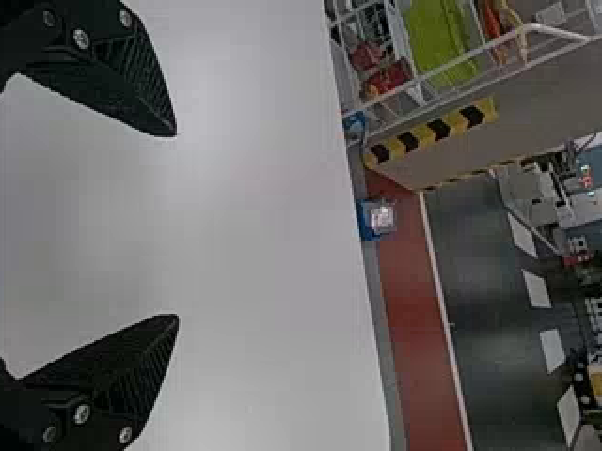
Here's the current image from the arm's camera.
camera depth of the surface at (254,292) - 1.2 feet.
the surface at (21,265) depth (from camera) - 0.8 feet.
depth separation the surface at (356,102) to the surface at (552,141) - 2.4 feet.
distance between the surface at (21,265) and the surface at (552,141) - 9.5 feet.
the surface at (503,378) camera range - 12.5 feet.
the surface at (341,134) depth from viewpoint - 1.9 feet.
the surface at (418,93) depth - 6.5 feet.
